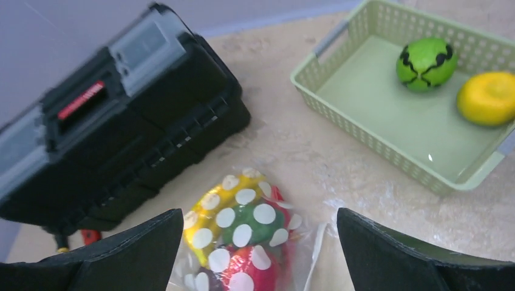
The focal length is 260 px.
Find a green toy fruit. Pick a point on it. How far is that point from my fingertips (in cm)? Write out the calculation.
Where the fingertips would meet: at (258, 213), depth ≈ 14.6 cm
Green toy fruit: at (428, 59), depth ≈ 37.3 cm
Ahead = object depth - fingertip depth = 37.3 - 14.6 = 22.7 cm
Right of the fingertips ≈ 24.0 cm
Down from the fingertips ≈ -16.4 cm
Straight-line distance = sqrt(ahead^2 + right^2 + down^2) = sqrt(22.7^2 + 24.0^2 + (-16.4)^2) = 36.9 cm
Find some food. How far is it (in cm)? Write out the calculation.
Location: (485, 101)
Opposite edges: (485, 73), (485, 125)
Apparent span = 125 - 73 = 52 px
Actual span ≈ 7.2 cm
Depth = focal length * actual span / apparent span = 260 * 7.2 / 52 = 36.0 cm
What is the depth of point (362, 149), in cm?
43.6
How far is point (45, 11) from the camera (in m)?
0.70
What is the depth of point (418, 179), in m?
0.38
